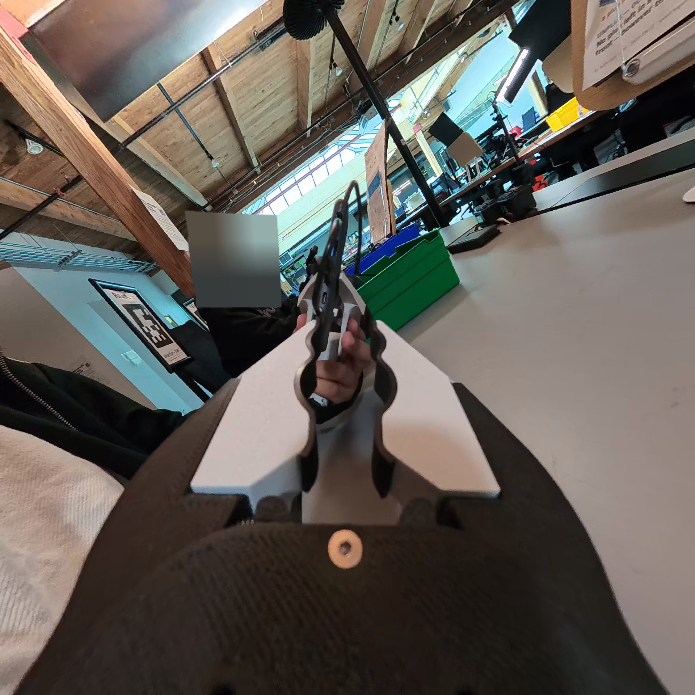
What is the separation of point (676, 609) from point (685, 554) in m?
0.020

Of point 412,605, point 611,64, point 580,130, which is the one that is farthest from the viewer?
point 580,130

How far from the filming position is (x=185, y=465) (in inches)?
2.65

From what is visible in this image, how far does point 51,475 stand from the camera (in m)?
0.239

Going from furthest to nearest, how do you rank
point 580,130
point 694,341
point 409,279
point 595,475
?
1. point 580,130
2. point 409,279
3. point 694,341
4. point 595,475

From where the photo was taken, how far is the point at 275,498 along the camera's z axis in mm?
60

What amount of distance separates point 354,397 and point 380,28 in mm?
6215

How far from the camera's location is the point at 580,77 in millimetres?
305

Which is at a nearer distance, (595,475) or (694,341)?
(595,475)

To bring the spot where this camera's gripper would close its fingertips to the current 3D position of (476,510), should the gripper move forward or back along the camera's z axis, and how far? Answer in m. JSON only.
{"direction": "back", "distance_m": 0.093}

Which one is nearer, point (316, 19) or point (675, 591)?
point (675, 591)

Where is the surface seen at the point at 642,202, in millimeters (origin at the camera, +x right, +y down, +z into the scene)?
(361, -178, 357)

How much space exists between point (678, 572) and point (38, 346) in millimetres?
4939

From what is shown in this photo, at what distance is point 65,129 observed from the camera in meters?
1.591

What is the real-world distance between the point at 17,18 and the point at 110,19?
458mm

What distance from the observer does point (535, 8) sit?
132.4cm

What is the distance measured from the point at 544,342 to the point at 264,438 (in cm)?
26.3

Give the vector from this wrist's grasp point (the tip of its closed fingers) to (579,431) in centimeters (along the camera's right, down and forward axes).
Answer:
(13.6, 6.4, 1.8)

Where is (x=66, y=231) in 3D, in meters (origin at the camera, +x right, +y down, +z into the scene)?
(-4.003, -1.649, 4.158)

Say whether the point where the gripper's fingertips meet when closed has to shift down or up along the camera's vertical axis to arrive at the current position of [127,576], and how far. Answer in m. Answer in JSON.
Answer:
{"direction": "down", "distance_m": 0.054}

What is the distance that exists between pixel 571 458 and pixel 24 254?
4874 mm

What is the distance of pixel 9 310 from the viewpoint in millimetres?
3271

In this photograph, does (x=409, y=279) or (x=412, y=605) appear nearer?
(x=412, y=605)

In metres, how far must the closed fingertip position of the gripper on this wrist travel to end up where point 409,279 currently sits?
0.374

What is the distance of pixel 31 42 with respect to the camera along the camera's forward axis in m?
1.642

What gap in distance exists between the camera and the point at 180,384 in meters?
4.557

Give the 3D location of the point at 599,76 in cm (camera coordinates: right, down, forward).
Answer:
(24.2, -26.0, 28.0)
